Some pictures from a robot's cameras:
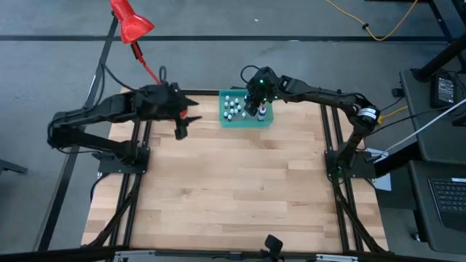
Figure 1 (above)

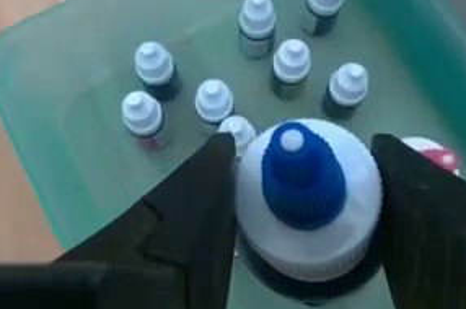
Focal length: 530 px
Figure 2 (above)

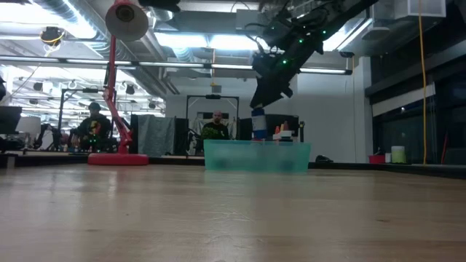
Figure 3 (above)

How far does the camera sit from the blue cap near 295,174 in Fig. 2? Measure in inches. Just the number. 3.2
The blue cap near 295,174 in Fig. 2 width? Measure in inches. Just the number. 0.5
